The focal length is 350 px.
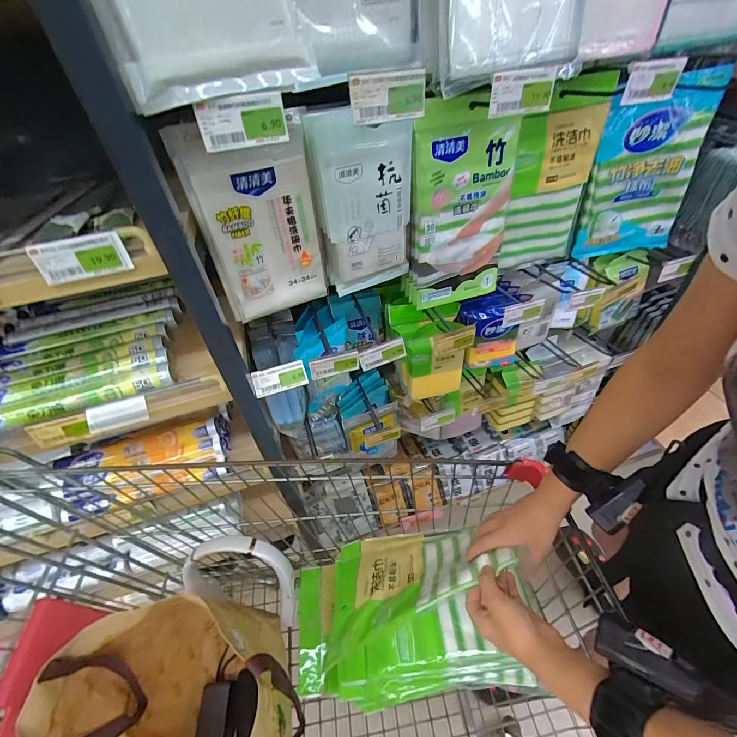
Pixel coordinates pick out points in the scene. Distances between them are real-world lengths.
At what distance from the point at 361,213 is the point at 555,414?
817 millimetres

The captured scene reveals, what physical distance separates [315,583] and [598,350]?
90.3 cm

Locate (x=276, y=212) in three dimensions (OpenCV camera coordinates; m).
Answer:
(-0.127, -0.216, 0.492)

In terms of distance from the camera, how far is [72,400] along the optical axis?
51.6 centimetres

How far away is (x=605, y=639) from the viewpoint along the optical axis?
0.32 meters

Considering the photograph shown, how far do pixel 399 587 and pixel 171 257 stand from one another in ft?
1.78

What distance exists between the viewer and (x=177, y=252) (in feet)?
1.24

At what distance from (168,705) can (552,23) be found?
108.2 centimetres

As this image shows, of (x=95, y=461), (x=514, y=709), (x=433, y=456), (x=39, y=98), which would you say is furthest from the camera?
(x=433, y=456)

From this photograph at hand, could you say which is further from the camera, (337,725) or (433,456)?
(433,456)

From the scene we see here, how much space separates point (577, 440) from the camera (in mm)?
403

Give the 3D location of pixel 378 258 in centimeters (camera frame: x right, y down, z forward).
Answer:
(1.6, -17.8, 57.6)

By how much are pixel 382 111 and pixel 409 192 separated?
16.8cm

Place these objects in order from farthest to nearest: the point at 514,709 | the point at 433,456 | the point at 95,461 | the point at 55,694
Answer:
the point at 433,456 → the point at 95,461 → the point at 514,709 → the point at 55,694

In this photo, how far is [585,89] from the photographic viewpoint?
53.9 cm

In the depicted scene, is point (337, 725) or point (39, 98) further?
point (337, 725)

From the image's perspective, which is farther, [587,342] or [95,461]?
[587,342]

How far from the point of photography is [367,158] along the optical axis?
47.0 centimetres

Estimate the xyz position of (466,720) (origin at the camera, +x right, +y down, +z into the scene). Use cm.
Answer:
(15.6, 56.1, 56.5)

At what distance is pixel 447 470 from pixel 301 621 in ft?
2.04

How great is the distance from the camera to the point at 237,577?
0.76 meters

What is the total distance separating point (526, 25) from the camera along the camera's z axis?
0.38 meters

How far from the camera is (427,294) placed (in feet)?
2.11
